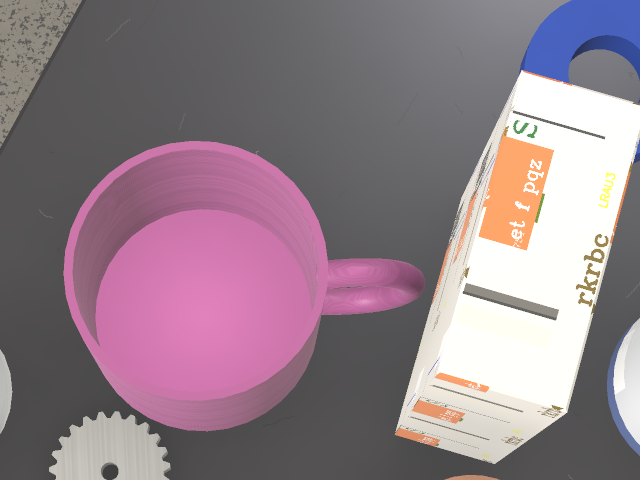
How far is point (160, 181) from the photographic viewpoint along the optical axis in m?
0.706

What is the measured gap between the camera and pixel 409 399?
2.340ft

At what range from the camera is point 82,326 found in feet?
2.156

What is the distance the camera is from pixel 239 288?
2.491 feet

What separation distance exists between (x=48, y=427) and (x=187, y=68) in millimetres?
152

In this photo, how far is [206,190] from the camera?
0.732 metres

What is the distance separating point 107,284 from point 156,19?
0.110 metres

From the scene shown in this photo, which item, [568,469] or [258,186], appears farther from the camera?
[568,469]

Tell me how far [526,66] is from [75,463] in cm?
23.1

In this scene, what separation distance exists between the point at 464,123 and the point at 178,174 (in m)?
0.134

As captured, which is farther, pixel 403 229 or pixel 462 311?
pixel 403 229

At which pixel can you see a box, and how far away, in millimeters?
[522, 271], 584 millimeters

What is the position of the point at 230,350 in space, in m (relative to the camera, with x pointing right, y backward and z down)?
(-0.034, -0.754, 0.042)

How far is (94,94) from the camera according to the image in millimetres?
777

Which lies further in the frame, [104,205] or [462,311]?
[104,205]

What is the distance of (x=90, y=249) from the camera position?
0.702m

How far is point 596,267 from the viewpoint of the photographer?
1.920ft

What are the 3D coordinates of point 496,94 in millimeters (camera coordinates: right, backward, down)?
(70, -782, -58)
